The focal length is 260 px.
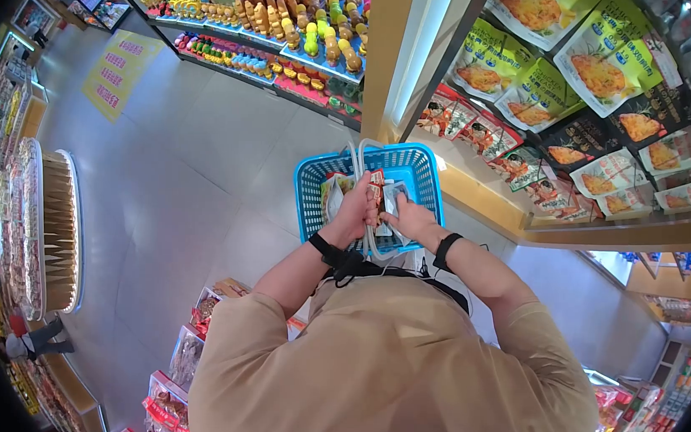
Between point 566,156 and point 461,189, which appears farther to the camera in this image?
point 461,189

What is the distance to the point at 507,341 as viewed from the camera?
29.5 cm

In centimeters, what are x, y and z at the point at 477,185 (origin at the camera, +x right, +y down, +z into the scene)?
(76.1, -16.2, 134.1)

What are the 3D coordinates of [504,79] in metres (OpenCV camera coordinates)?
(0.393, -0.329, 0.484)

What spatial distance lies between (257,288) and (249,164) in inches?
51.08

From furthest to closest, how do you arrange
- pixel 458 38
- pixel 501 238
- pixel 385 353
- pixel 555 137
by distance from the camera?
pixel 501 238 > pixel 555 137 > pixel 458 38 > pixel 385 353

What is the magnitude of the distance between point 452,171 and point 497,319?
1.130 metres

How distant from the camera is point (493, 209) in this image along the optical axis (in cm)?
138.3

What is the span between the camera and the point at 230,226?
156.9 centimetres

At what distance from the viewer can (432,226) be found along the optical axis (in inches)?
21.12

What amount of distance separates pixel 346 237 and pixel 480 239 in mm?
1371

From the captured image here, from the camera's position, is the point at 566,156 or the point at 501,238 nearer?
the point at 566,156

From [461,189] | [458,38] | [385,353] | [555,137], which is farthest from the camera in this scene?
[461,189]

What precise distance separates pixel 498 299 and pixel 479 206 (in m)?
1.151

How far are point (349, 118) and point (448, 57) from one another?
3.249 feet

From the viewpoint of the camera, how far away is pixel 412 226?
0.561 m

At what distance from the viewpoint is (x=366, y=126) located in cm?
99.4

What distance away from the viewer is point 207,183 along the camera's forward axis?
155.3 cm

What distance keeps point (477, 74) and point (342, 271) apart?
56.7cm

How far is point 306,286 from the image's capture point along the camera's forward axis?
0.453 m

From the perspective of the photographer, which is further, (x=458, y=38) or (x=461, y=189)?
(x=461, y=189)

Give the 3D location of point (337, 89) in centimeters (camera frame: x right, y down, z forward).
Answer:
(-4.6, -65.2, 121.8)

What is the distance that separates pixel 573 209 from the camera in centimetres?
79.2
